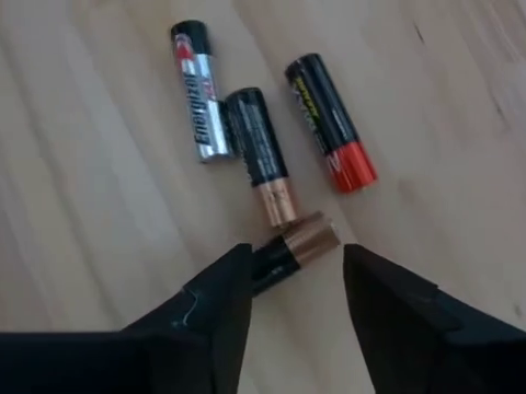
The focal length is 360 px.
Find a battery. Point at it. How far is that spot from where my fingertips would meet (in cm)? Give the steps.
Where the fingertips would meet: at (296, 259), depth ≈ 10.9 cm
Battery: at (328, 118), depth ≈ 11.8 cm
Forward = object depth − fingertip depth = 11.8 − 10.9 = 0.9 cm
Right of the fingertips ≈ 1.2 cm
Down from the fingertips ≈ -4.5 cm
Distance = √(forward² + right² + down²) = √(0.9² + 1.2² + (-4.5)²) = 4.7 cm
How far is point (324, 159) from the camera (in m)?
0.13
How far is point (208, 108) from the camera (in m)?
0.12
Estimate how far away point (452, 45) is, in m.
0.13
